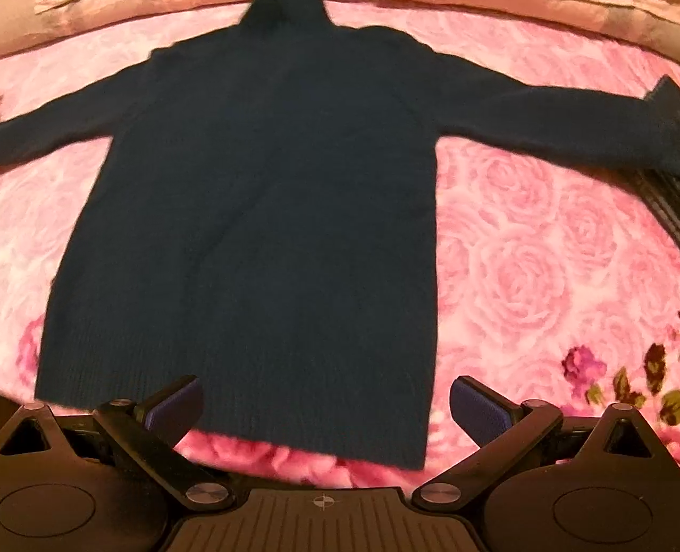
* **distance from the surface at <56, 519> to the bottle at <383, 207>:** not in frame
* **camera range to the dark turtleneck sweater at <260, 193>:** 449 millimeters
